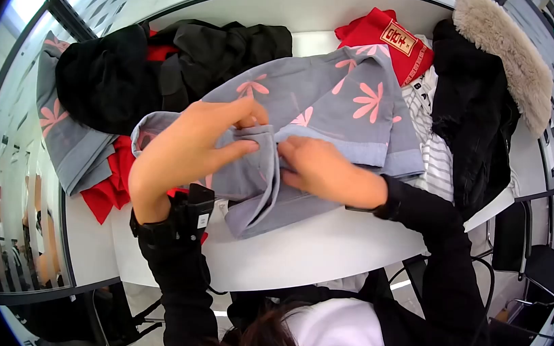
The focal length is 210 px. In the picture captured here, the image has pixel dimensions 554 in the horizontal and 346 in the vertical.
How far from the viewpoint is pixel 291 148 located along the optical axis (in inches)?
10.42

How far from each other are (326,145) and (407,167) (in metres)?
0.149

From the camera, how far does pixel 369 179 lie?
0.236 metres

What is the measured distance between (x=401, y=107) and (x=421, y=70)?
0.400 ft

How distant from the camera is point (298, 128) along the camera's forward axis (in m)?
0.311

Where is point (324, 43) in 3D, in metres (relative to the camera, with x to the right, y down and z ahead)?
(0.095, -0.265, 0.362)

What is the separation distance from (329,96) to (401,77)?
162 millimetres

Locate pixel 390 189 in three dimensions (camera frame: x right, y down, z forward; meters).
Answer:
(0.139, 0.022, 0.228)

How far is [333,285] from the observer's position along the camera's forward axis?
33.4 centimetres

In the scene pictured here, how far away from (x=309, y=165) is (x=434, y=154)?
0.803ft

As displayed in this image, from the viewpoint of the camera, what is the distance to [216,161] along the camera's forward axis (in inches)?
6.70

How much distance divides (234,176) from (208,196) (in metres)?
0.075

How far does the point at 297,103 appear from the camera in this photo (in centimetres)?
34.9

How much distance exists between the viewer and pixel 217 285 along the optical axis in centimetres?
29.4

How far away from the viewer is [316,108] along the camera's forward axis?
333 mm

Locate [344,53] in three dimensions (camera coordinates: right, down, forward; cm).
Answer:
(13.1, -23.4, 34.7)

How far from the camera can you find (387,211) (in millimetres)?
232

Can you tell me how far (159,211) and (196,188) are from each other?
53 mm
